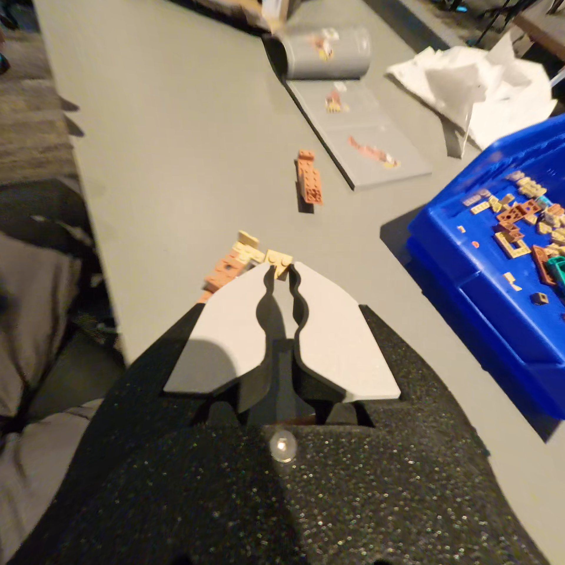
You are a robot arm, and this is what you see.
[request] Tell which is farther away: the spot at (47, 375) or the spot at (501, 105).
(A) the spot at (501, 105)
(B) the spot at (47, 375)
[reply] A
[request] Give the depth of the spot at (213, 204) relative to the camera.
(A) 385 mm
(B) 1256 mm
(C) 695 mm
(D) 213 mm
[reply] D
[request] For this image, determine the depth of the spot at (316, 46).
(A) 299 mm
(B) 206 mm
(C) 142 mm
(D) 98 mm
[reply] A
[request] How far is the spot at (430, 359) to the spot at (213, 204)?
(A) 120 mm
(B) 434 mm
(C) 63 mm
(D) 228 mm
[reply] D
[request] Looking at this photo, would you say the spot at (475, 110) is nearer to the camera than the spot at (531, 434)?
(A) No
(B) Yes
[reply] A
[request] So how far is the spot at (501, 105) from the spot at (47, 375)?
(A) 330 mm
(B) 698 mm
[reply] B
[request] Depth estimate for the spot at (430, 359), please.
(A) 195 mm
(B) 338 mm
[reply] A
